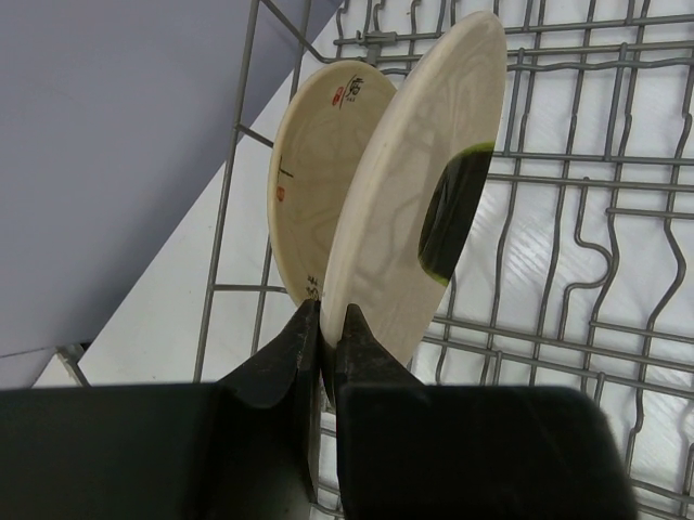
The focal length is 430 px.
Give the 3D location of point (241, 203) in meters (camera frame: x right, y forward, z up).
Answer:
(-0.094, 0.366, 0.054)

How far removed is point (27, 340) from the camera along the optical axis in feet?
1.312

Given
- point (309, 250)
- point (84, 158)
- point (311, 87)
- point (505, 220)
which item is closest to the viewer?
point (311, 87)

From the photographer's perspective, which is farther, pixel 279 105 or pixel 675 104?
pixel 279 105

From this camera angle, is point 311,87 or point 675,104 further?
point 675,104

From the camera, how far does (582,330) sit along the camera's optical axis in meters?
0.257

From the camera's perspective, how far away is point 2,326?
0.367m

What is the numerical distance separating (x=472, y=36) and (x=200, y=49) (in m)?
0.242

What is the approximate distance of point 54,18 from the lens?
23.9 centimetres

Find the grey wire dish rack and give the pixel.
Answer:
(564, 249)

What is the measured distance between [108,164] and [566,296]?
34.2 cm

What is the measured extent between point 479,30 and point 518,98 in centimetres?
15.9

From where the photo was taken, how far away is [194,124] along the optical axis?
35.3cm

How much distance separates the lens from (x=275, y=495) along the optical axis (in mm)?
69

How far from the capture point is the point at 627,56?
0.259 m

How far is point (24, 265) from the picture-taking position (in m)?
0.338

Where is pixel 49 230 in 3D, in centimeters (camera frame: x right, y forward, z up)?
(-23.7, 33.1, 2.8)

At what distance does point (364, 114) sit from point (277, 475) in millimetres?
223
